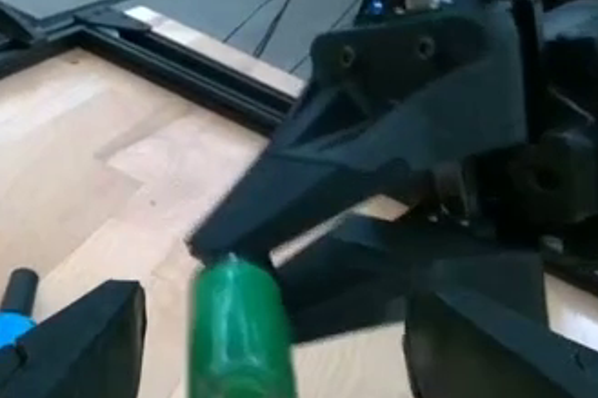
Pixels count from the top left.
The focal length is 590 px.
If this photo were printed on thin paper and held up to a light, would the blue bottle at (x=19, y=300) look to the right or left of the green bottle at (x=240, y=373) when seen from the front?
left
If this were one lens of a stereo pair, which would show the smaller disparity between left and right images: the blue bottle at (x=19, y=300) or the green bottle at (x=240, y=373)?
the blue bottle
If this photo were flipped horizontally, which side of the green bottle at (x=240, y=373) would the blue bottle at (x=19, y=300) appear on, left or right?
right
